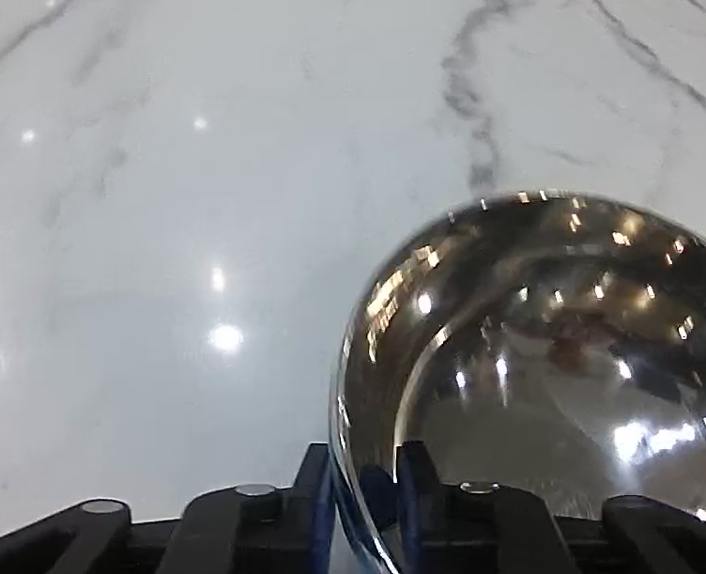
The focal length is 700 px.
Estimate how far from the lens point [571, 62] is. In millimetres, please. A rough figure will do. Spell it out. three hundred sixty-three millimetres
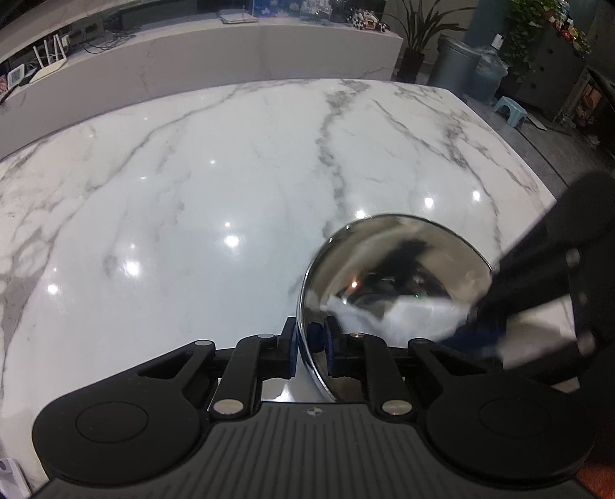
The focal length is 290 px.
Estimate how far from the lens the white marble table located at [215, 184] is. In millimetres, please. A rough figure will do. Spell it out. two hundred fifty-six millimetres
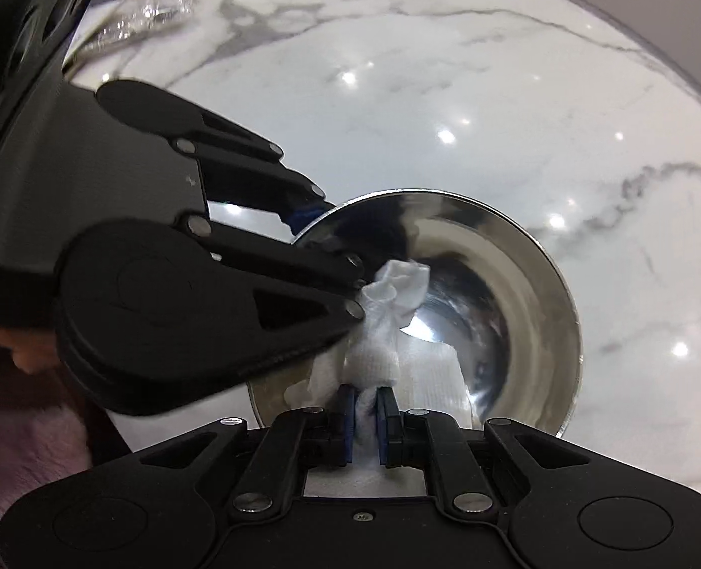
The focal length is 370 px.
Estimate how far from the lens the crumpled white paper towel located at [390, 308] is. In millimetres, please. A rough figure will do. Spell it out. one hundred forty-four millimetres
